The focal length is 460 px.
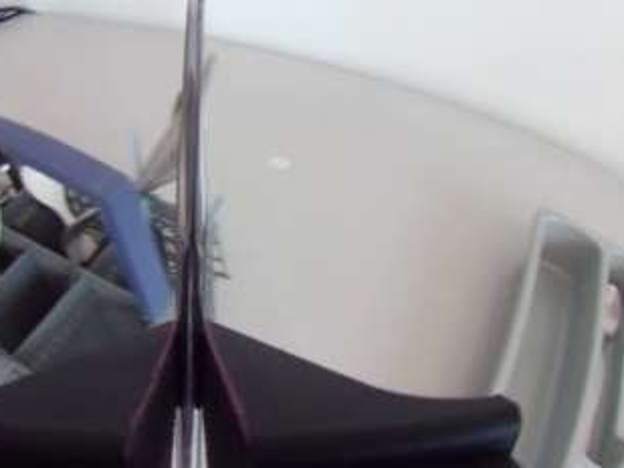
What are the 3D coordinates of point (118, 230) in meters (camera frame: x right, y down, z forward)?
(-0.084, -0.001, 0.187)

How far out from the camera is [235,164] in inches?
20.37

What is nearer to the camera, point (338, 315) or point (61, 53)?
point (338, 315)

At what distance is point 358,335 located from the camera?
385 mm

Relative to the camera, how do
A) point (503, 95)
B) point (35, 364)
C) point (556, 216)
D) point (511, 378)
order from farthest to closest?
point (503, 95)
point (556, 216)
point (511, 378)
point (35, 364)

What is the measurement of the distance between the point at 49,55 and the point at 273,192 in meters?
0.54

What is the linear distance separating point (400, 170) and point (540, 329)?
247mm

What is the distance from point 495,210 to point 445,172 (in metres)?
0.08

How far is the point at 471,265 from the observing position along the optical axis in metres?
0.46

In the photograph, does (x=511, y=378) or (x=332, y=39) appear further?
(x=332, y=39)

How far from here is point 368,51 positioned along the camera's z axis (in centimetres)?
68.0

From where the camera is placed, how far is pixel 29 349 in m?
0.22

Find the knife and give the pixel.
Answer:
(190, 113)

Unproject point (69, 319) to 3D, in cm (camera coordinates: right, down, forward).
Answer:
(-14.6, 5.5, 25.1)

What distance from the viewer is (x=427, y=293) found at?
0.42 m

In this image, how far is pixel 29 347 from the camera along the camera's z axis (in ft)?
0.73

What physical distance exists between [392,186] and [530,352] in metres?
0.24

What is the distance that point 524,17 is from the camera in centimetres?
54.9
